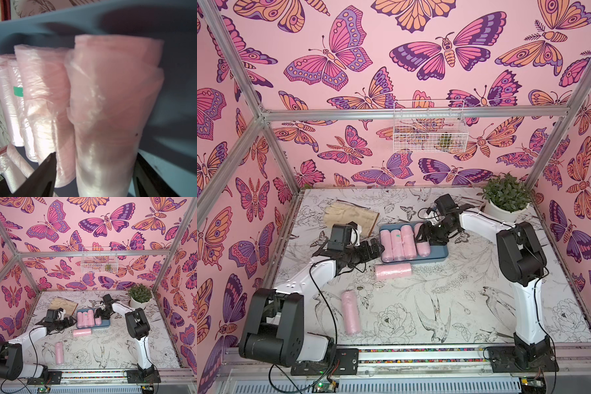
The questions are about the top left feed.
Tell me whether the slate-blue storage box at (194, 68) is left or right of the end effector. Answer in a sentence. Measured against the claw, the slate-blue storage box at (194, 68) lies right.
